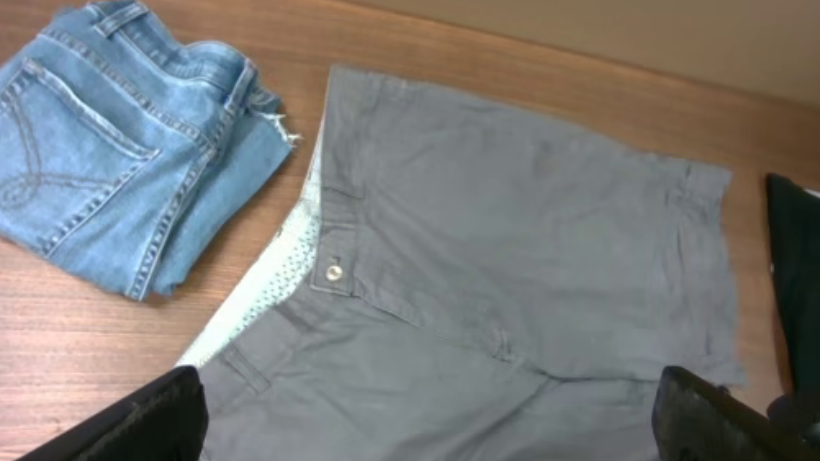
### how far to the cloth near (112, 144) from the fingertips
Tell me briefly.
43.9 cm.

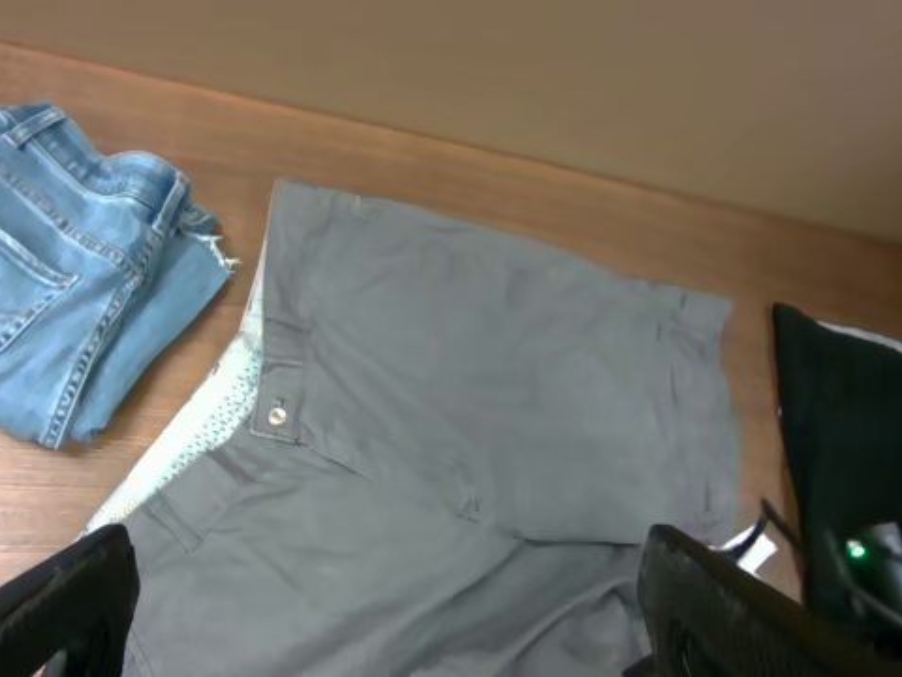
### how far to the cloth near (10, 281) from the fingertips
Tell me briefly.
44.1 cm.

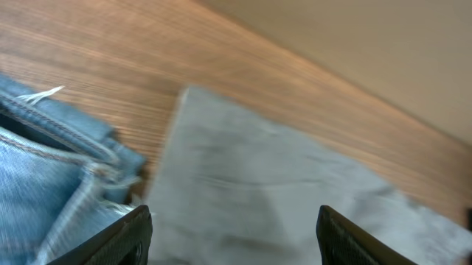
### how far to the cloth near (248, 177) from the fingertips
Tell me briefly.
14.4 cm.

